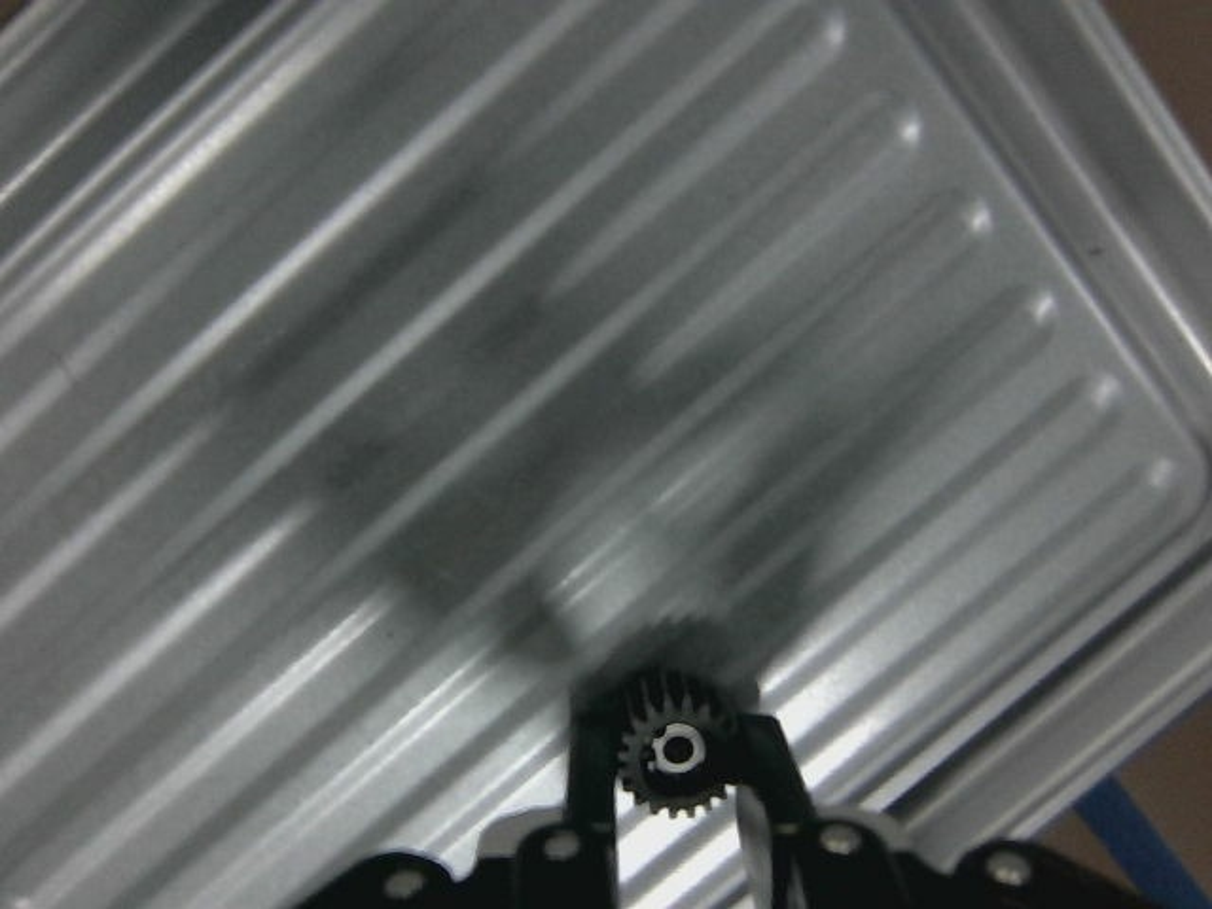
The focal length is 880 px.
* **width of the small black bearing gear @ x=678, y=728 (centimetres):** 1.8
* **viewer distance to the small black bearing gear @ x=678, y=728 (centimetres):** 14.5
